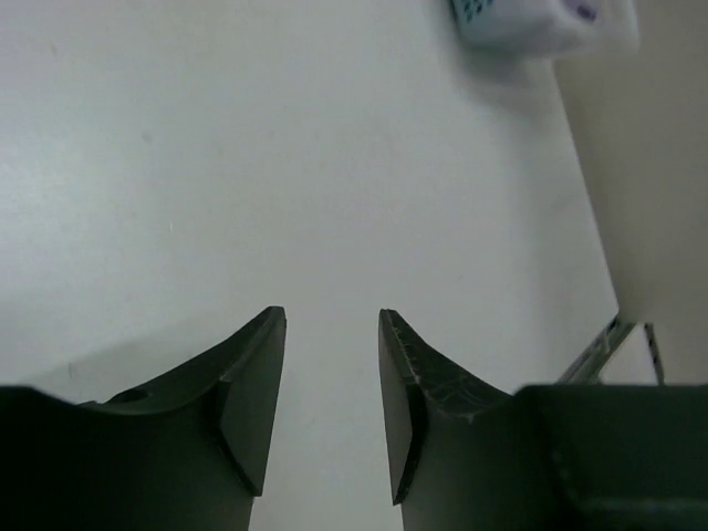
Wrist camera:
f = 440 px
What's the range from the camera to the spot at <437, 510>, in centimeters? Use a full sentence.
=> In camera coordinates, the spot at <437, 510> has a depth of 6.6 cm.
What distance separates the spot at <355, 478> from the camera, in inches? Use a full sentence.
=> The spot at <355, 478> sits 11.1 in from the camera.
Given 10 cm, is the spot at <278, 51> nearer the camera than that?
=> nope
